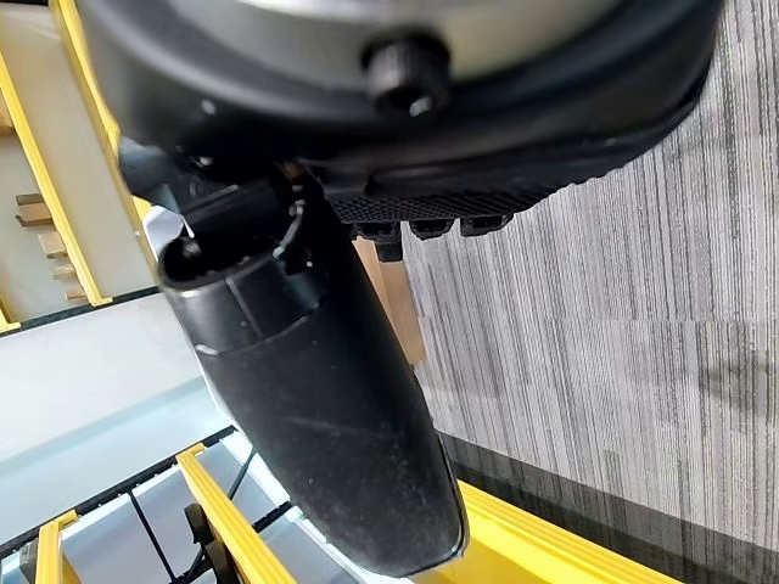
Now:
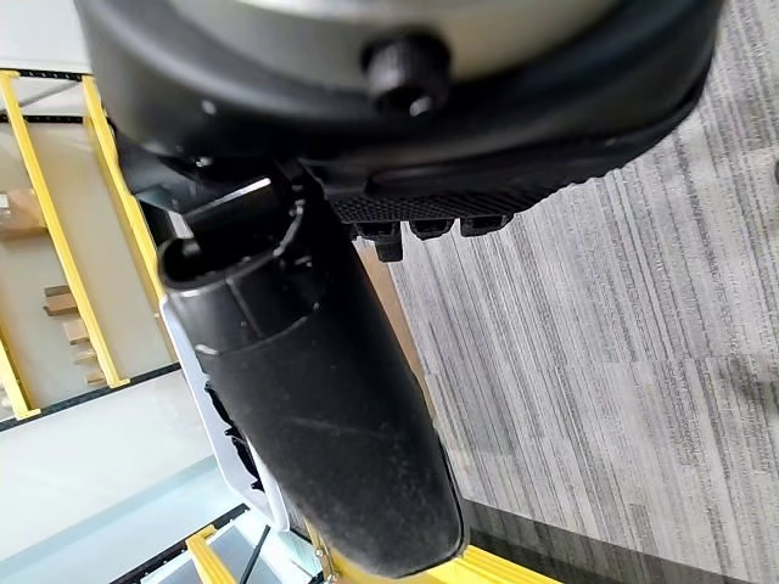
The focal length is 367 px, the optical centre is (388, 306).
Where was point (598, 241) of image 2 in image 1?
[620, 192]
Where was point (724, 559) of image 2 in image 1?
[685, 505]
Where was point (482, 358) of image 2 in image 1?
[479, 305]
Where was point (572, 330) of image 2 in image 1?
[577, 284]
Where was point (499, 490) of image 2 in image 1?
[480, 429]
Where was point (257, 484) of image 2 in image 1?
hidden
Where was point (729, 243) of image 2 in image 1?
[759, 207]
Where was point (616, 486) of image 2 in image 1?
[593, 433]
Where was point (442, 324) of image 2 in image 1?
[442, 268]
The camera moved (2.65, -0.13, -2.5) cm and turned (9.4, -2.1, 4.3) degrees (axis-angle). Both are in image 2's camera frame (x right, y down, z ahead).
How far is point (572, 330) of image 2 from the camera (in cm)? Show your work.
Same point in image 1: (577, 284)
Lens distortion: small
With the camera's turn undone = (577, 284) rotated by (-9.4, 2.1, -4.3) degrees = (594, 330)
Shift in x = 594 - 572 = 22 px
Pixels from centre = 594 - 388 = 206 px
Depth = (focal length × move right - pixels from centre × move ahead) / shift = (367 × 2.65 - 206 × (-2.5)) / 22 = (972.55 - (-515)) / 22 = 1487.55 / 22 = 67.6 cm
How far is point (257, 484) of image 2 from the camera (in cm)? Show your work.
Same point in image 1: hidden, so can't triangulate
Depth by eye ≈ 87.0 cm
